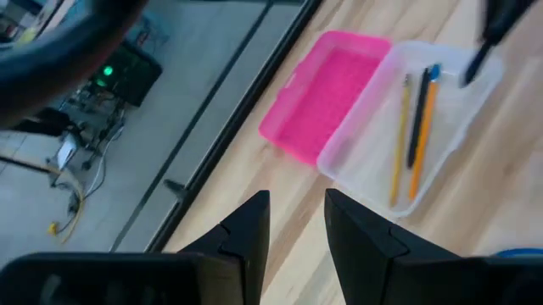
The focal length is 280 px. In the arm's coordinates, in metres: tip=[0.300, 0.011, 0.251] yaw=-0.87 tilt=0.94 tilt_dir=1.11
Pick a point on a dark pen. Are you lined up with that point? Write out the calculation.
Dark pen: pixel (416, 127)
Going straight down, the gripper lands at: (393, 264)
Offset right in the image ≈ 0.060 m
Offset up in the image ≈ 0.158 m
Image right, in the arm's axes = (cos(yaw), sin(yaw)) = (cos(-0.87), sin(-0.87)) = (0.645, -0.764)
Image up, in the arm's axes = (-sin(yaw), cos(yaw)) = (0.764, 0.645)
Move = offset right × image right + offset up × image up = 0.060 × (0.645, -0.764) + 0.158 × (0.764, 0.645) = (0.159, 0.056) m
Target = tip + move = (0.300, 0.011) + (0.159, 0.056) = (0.459, 0.067) m
Length of the move = √(0.159² + 0.056²) = 0.169 m
Lined up (within 0.02 m)? 0.169 ≥ 0.02, so no
